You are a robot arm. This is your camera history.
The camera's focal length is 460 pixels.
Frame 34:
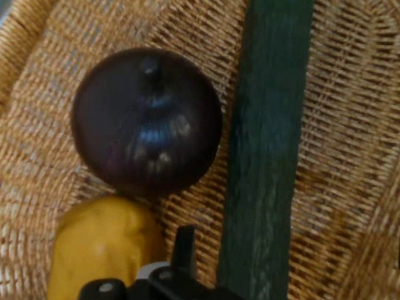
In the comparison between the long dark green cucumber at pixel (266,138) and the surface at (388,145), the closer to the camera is the long dark green cucumber at pixel (266,138).
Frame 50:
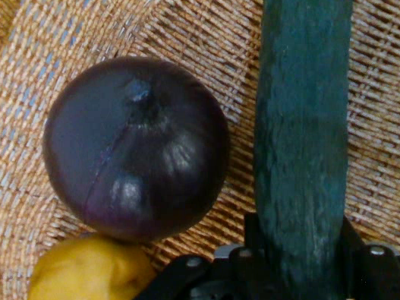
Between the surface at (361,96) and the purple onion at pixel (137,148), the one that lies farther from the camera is the surface at (361,96).
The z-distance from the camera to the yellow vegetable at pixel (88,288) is 19.5 centimetres.
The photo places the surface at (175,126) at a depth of 18.1 centimetres.
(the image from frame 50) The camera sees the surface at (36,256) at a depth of 25.3 centimetres.
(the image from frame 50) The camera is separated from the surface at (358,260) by 13.4 centimetres.
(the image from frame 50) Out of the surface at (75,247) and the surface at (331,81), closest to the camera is the surface at (331,81).
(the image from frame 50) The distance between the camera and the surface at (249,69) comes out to 24.4 centimetres.
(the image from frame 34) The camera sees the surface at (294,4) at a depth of 25.3 centimetres.
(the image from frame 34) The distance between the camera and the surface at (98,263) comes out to 23.3 centimetres.
